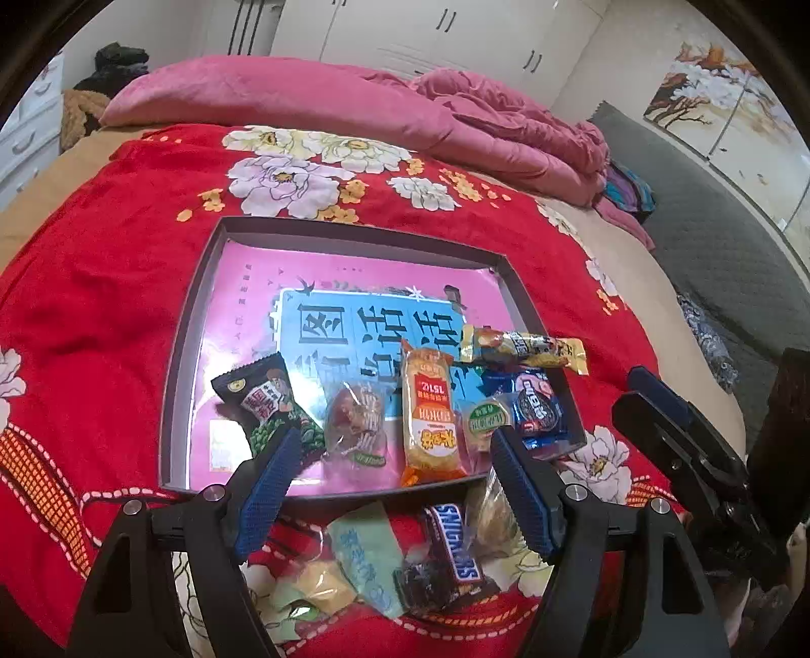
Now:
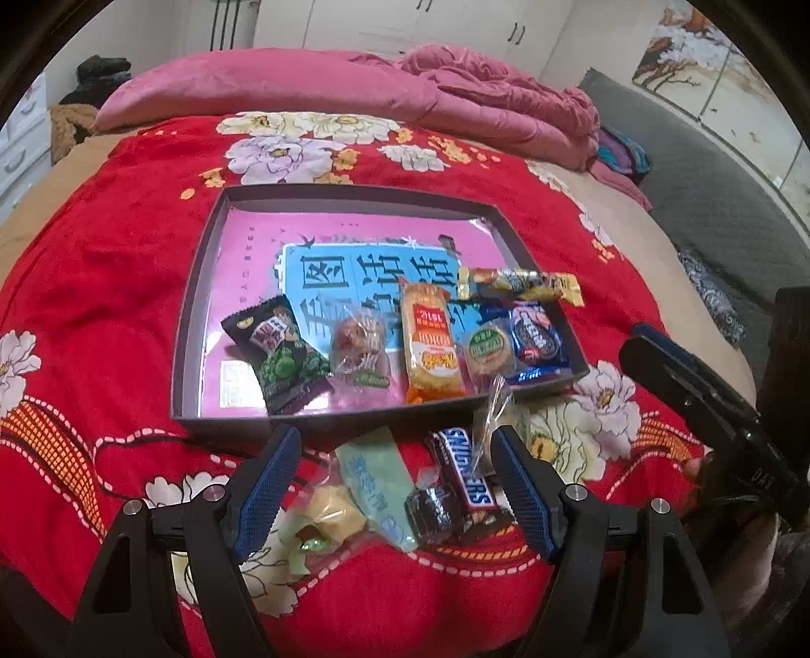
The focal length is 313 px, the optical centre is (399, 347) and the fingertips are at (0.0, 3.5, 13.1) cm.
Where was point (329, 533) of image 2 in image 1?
[320, 606]
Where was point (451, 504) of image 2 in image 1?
[439, 578]
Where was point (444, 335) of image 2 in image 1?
[444, 410]
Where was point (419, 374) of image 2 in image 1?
[417, 454]
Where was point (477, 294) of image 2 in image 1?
[480, 358]
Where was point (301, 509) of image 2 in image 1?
[293, 580]
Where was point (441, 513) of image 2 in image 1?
[429, 588]
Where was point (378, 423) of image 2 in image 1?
[372, 499]
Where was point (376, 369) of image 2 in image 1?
[373, 449]
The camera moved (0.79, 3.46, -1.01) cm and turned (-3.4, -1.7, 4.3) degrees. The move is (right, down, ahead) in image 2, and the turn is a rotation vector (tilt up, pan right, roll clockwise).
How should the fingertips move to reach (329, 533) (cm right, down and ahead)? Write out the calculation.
Match in image 1: (320, 606)
Lens distortion: too large to triangulate
Depth ≈ 13.3 cm
Right of the camera ≈ -3.5 cm
Down from the camera ≈ 9.2 cm
Offset = (right, down, depth) - fingertips = (-3.5, 9.2, 13.3) - (0.0, 3.5, 13.1) = (-3.5, 5.7, 0.2) cm
Between the fingers? no
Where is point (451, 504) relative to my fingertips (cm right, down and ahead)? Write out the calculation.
Match in image 1: (439, 578)
Lens distortion: too large to triangulate
Depth ≈ 16.2 cm
Right of the camera ≈ 3.0 cm
Down from the camera ≈ 9.0 cm
Offset = (right, down, depth) - fingertips = (3.0, 9.0, 16.2) - (0.0, 3.5, 13.1) = (3.0, 5.5, 3.1) cm
Between the fingers? no
